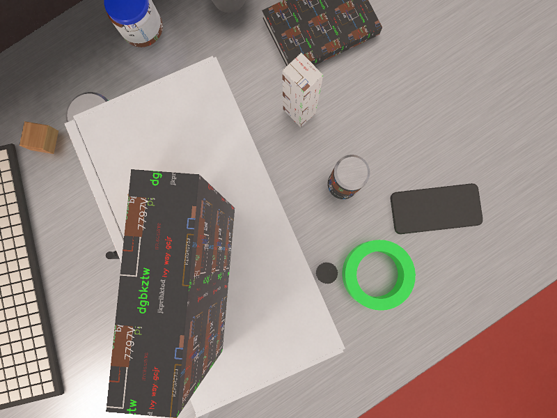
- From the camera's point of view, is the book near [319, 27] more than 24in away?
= Yes
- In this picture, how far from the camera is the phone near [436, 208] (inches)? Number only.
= 35.5
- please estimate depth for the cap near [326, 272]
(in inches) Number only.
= 34.7
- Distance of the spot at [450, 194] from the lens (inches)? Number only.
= 35.6
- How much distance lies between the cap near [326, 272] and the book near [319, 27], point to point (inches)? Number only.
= 16.4
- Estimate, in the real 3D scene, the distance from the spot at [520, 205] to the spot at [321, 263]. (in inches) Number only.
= 14.0
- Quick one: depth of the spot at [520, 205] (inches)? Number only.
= 35.8
